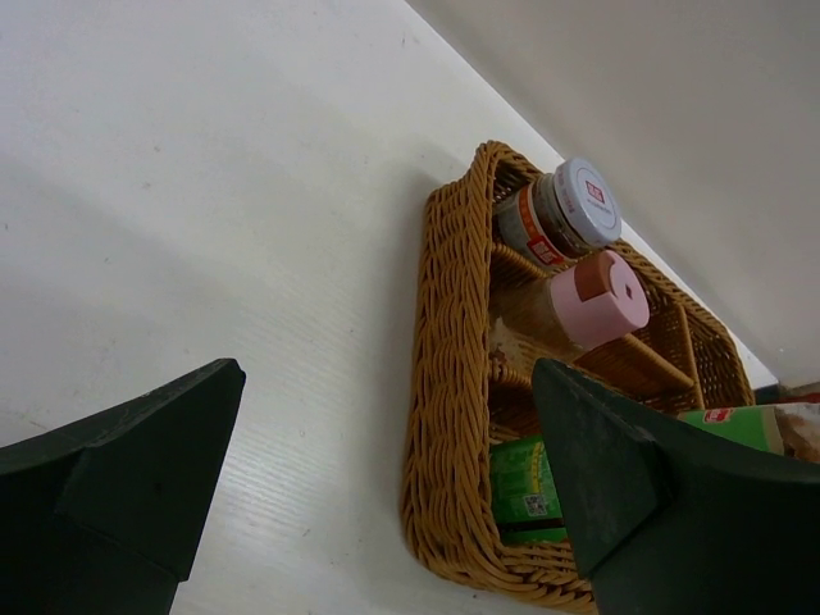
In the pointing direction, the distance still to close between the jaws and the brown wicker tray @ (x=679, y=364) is 16.8 centimetres.
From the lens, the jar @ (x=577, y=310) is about 26.7 centimetres away.
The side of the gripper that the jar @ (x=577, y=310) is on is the right.
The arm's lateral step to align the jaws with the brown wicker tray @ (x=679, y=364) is 25.7 centimetres to the right.
